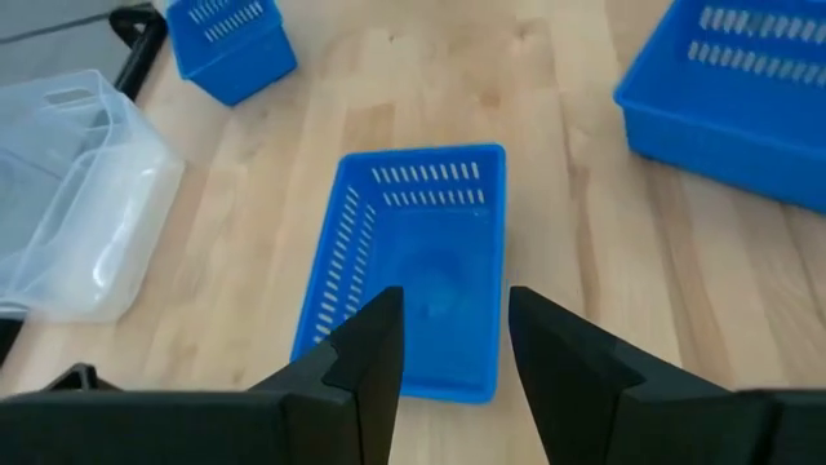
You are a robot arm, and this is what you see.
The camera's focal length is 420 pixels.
How far in the gripper's pointing direction does the blue basket near 414,220 lie beyond the fingertips? 20.1 centimetres
For alignment with the blue basket near 414,220, what lateral step should the arm take? Left by 1.2 centimetres
